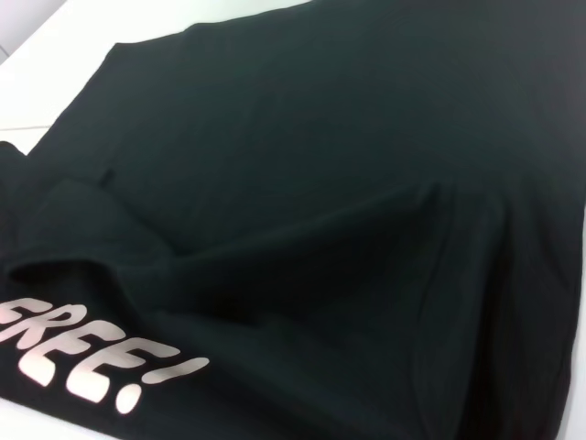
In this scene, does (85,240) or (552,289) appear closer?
(552,289)

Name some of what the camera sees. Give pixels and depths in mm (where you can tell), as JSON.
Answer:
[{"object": "lettering", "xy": [92, 363]}, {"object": "shirt", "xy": [320, 182], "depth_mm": 366}]

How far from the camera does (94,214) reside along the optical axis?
443 mm

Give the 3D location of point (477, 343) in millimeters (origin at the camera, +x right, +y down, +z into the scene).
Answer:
(81, 55, 254)

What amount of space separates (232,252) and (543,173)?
18.2cm

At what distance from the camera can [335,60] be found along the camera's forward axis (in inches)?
18.13

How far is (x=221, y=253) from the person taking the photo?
1.129 ft

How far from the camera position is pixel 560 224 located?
27.5cm

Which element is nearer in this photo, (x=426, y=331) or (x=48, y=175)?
(x=426, y=331)

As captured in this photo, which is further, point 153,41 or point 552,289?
point 153,41

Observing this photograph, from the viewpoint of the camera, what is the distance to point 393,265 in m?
0.306

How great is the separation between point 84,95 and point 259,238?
37.7 cm

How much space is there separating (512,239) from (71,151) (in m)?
0.422

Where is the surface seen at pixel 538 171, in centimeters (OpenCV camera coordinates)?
(12.9, -2.7, 30.1)

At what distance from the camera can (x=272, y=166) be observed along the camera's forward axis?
0.399 meters

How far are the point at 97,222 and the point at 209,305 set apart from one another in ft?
0.511

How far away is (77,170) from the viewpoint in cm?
50.8

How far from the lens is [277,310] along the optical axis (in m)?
0.316
